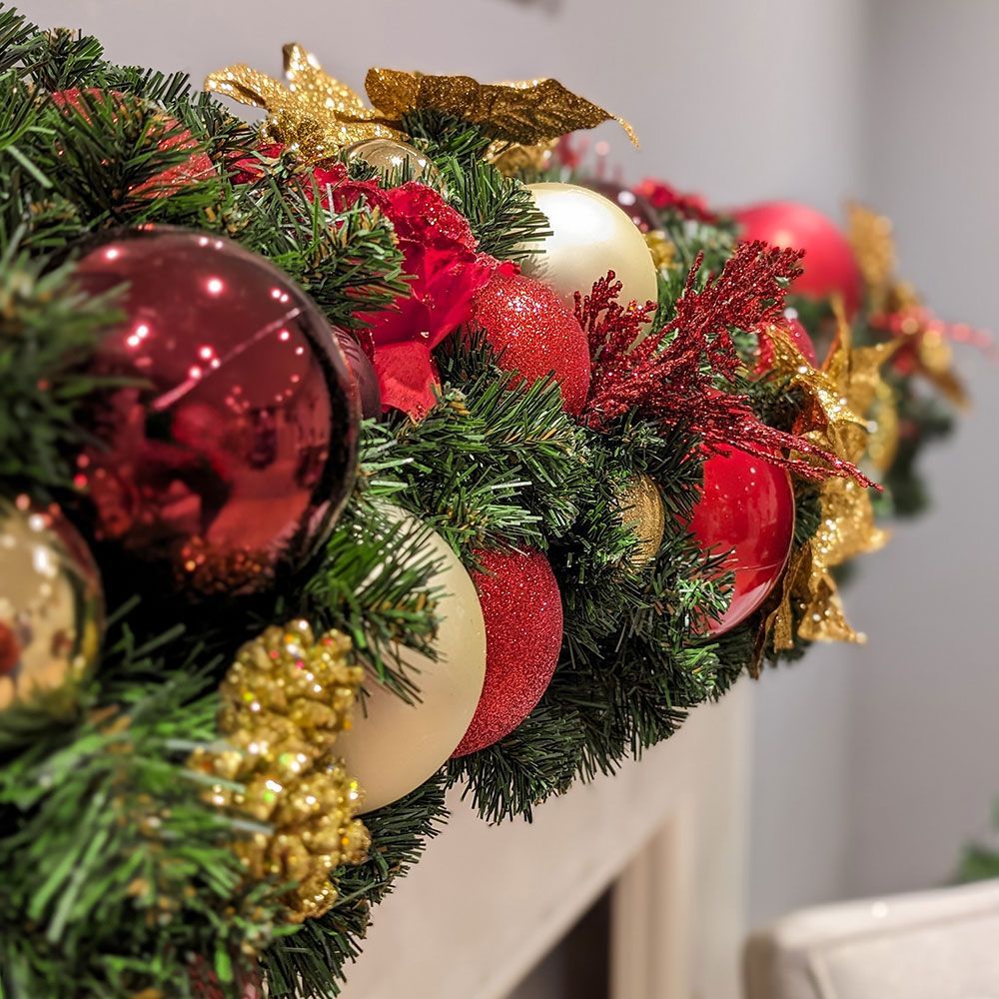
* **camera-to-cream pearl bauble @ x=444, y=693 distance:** 21.5 inches
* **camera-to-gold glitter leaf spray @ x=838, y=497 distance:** 30.9 inches
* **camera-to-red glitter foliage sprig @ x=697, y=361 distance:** 25.4 inches
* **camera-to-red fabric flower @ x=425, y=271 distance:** 23.4 inches
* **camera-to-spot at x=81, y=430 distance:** 17.5 inches
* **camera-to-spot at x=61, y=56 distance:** 23.7 inches
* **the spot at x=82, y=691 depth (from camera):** 17.6 inches
